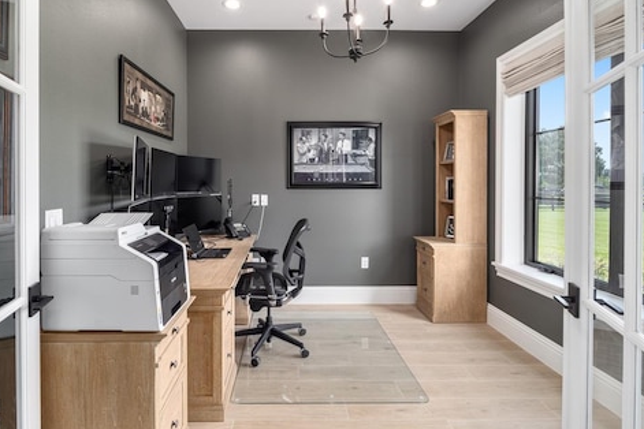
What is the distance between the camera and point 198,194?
2.95 meters

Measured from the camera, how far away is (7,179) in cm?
97

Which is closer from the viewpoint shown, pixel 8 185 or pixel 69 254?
pixel 8 185

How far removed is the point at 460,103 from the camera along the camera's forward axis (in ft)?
12.4

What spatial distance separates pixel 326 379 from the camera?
2.41 m

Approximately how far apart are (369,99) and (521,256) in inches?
80.0

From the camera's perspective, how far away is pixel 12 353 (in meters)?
1.03

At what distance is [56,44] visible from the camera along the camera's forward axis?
57.3 inches

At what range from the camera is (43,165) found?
142 cm

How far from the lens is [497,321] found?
3.34 metres

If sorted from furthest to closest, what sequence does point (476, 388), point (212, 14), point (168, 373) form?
point (212, 14)
point (476, 388)
point (168, 373)

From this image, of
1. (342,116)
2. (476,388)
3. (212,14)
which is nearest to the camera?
(476,388)

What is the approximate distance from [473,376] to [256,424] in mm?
1484

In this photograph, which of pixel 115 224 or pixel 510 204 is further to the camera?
pixel 510 204

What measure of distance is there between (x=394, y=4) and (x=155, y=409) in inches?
134

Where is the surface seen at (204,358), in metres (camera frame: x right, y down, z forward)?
(-0.63, 0.76, 1.90)

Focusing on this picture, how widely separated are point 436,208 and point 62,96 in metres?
3.30

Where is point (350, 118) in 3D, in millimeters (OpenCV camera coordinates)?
(287, -1030, 3713)

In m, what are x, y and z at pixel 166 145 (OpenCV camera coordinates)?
(-1.36, -0.60, 2.92)

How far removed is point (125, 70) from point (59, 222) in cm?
110

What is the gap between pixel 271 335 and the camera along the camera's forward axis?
278 cm

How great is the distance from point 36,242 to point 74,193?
0.67 meters

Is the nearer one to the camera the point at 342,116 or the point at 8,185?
the point at 8,185
